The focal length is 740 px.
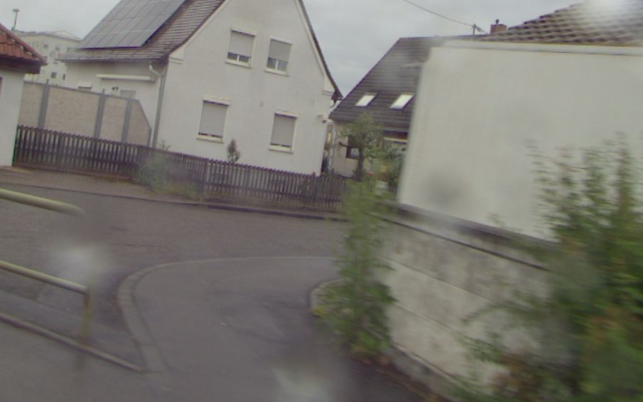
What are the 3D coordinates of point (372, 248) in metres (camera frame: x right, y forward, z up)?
(0.35, 5.43, -0.32)

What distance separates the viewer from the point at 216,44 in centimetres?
2526

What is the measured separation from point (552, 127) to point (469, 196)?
2.81ft

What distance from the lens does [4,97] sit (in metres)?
17.5

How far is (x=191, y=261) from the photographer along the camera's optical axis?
30.1ft

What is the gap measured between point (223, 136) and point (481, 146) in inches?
815

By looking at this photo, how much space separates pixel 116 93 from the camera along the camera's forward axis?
27.0m

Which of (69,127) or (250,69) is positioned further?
(250,69)

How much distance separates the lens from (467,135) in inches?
243

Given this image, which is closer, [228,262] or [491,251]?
[491,251]

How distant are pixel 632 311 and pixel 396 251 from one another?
6.19 ft

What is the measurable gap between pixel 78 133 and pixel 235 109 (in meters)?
5.83

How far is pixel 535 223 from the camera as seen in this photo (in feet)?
18.5

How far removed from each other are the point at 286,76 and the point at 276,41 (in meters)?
1.36

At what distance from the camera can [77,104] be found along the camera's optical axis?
2268 cm

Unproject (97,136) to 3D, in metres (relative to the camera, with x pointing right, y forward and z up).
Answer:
(-7.23, 23.28, 1.97)

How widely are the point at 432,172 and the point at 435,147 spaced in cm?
20

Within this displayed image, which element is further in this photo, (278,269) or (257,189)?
(257,189)

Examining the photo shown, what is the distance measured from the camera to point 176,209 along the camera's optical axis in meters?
17.3

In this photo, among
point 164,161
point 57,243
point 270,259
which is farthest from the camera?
point 164,161

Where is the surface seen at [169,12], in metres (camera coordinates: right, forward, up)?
(-5.74, 27.27, 6.84)

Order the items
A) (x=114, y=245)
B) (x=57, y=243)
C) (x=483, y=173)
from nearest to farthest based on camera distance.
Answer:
(x=483, y=173), (x=57, y=243), (x=114, y=245)

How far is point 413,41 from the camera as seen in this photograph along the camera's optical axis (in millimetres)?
49934
